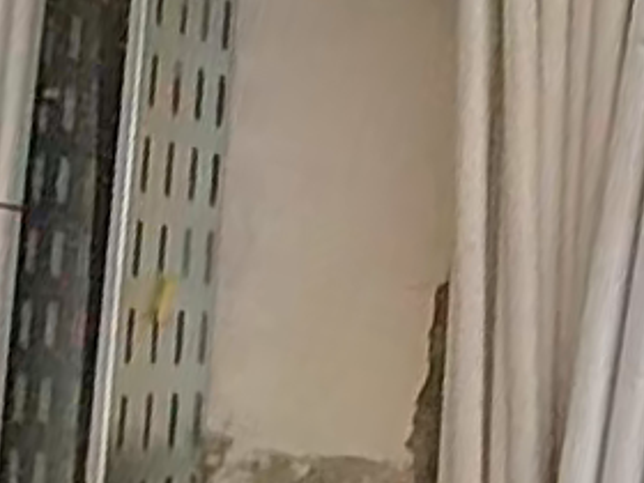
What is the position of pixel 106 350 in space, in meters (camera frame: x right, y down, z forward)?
(-0.125, 0.063, 0.780)

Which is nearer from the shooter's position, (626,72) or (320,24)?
(626,72)

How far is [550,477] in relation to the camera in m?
0.703

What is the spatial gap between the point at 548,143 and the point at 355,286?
229mm

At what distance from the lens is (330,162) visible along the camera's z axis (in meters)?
0.863

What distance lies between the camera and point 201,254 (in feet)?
2.773

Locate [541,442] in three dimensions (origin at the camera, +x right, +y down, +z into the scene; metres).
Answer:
(0.117, 0.107, 0.703)

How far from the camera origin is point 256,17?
852mm

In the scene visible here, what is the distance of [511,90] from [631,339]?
0.458ft

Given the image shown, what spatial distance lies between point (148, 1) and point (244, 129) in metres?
0.111

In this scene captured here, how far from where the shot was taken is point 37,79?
35.75 inches

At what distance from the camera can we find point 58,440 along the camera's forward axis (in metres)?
0.930

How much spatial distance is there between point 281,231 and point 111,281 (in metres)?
0.131

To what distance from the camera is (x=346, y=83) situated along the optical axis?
857mm

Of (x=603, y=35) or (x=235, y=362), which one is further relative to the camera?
(x=235, y=362)

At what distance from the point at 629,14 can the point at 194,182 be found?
0.316 m

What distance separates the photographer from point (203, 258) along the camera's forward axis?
848mm

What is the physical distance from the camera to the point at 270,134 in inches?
33.81

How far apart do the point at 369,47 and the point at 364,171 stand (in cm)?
8.1

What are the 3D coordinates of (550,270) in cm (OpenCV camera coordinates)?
(12.0, 1.5, 68.7)
